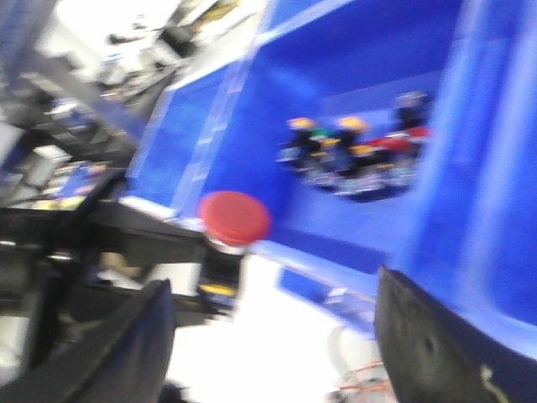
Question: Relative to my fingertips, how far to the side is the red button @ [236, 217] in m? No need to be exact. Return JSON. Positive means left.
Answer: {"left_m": 0.02}

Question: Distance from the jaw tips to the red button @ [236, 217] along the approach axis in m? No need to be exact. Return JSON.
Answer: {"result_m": 0.10}

